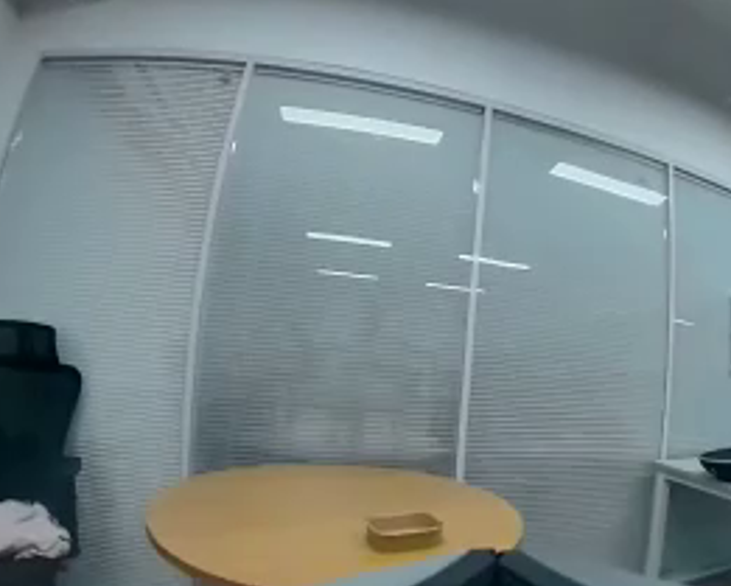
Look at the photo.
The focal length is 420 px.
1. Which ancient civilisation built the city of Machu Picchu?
Machu Picchu was built by the Inca civilisation.
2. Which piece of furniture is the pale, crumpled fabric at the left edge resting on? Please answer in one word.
Chair
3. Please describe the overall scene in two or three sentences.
The photo shows an indoor room that resembles an office, with a round, light wood-coloured table holding a small brown, open-topped container. Behind it stands a partition of tall panels with horizontal blinds and reflections of ceiling lights. A dark chair with pale fabric on it is at the left, and part of a light-coloured table with a dark bowl-like object is at the right.
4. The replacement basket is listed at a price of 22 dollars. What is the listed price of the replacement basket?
22 dollars
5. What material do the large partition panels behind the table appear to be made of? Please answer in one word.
Glass
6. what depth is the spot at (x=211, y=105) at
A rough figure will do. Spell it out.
one hundred eighty-eight centimetres
